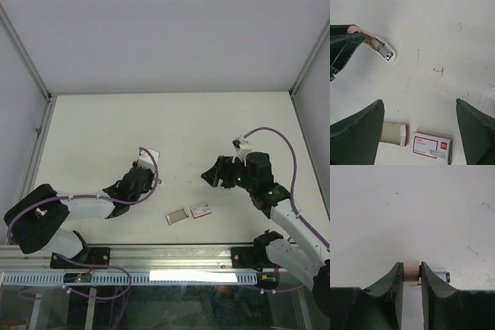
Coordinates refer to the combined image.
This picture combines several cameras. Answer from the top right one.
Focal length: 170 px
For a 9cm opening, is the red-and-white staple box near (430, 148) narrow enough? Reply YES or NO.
YES
